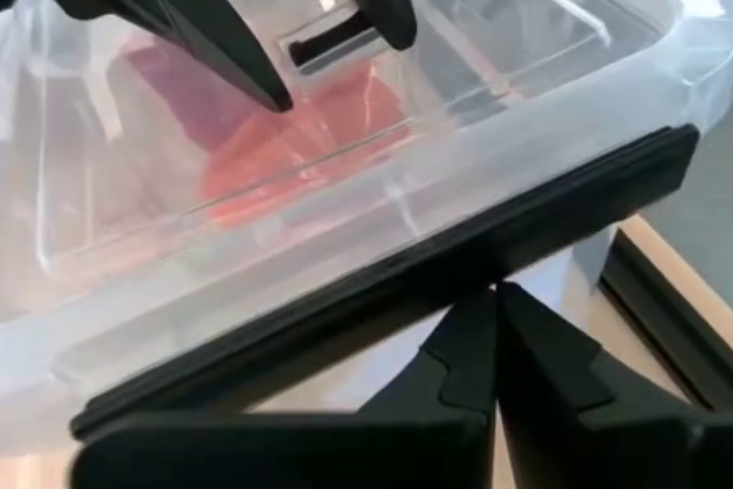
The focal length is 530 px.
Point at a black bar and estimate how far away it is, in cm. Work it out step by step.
Location: (720, 382)
Opposite edges: (659, 360), (703, 318)
Apparent span = √((703 - 659)² + (360 - 318)²) = 61 px
True span ≈ 2.9 cm
Depth = focal length × true span / apparent span = 530 × 2.9 / 61 = 25.2 cm
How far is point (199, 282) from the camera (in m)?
0.088
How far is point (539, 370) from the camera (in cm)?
7.1
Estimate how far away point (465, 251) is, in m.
0.098
